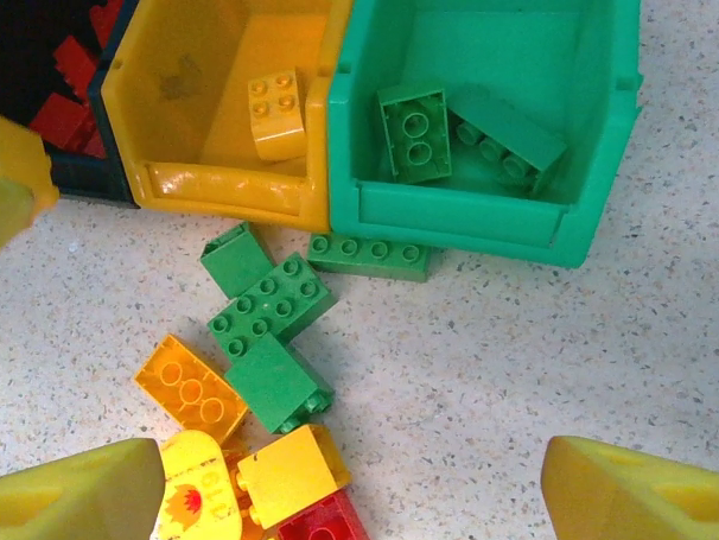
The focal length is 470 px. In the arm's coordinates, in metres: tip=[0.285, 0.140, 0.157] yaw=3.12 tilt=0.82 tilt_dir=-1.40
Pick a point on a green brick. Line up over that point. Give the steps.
Green brick: pixel (333, 254)
Going straight down, the gripper lands at: (412, 456)
Offset right in the picture ~ -0.033 m
Offset up in the picture ~ 0.102 m
Picture right, in the arm's axes = (cos(yaw), sin(yaw)) = (cos(3.12), sin(3.12)) = (-1.000, 0.022)
Picture up, in the arm's axes = (-sin(yaw), cos(yaw)) = (-0.022, -1.000)
Move = offset right * picture right + offset up * picture up = -0.033 * (-1.000, 0.022) + 0.102 * (-0.022, -1.000) = (0.031, -0.103) m
Goal = tip + move = (0.285, 0.140) + (0.031, -0.103) = (0.316, 0.037) m
Length of the move = sqrt(0.031**2 + (-0.103)**2) = 0.108 m
Lined up already (within 0.02 m)? 0.108 >= 0.02, so no
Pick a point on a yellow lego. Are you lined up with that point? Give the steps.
Yellow lego: pixel (299, 469)
Going straight down, the gripper lands at: (412, 456)
Offset right in the picture ~ -0.048 m
Offset up in the picture ~ -0.004 m
Picture right, in the arm's axes = (cos(yaw), sin(yaw)) = (cos(3.12), sin(3.12)) = (-1.000, 0.022)
Picture up, in the arm's axes = (-sin(yaw), cos(yaw)) = (-0.022, -1.000)
Move = offset right * picture right + offset up * picture up = -0.048 * (-1.000, 0.022) + (-0.004) * (-0.022, -1.000) = (0.048, 0.003) m
Goal = tip + move = (0.285, 0.140) + (0.048, 0.003) = (0.333, 0.143) m
Length of the move = sqrt(0.048**2 + 0.003**2) = 0.048 m
Lined up (within 0.02 m)? 0.048 >= 0.02, so no
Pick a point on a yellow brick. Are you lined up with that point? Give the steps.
Yellow brick: pixel (275, 101)
Going straight down, the gripper lands at: (412, 456)
Offset right in the picture ~ -0.067 m
Offset up in the picture ~ 0.204 m
Picture right, in the arm's axes = (cos(yaw), sin(yaw)) = (cos(3.12), sin(3.12)) = (-1.000, 0.022)
Picture up, in the arm's axes = (-sin(yaw), cos(yaw)) = (-0.022, -1.000)
Move = offset right * picture right + offset up * picture up = -0.067 * (-1.000, 0.022) + 0.204 * (-0.022, -1.000) = (0.063, -0.205) m
Goal = tip + move = (0.285, 0.140) + (0.063, -0.205) = (0.348, -0.065) m
Length of the move = sqrt(0.063**2 + (-0.205)**2) = 0.214 m
Lined up (within 0.02 m)? 0.214 >= 0.02, so no
